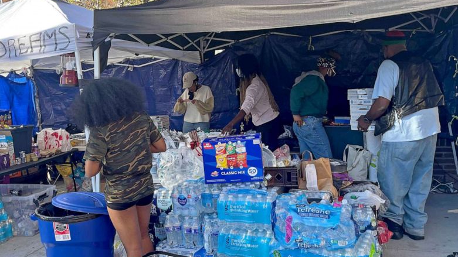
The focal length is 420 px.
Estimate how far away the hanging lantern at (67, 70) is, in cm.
494.9
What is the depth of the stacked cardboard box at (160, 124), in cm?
696.1
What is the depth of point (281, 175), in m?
3.902
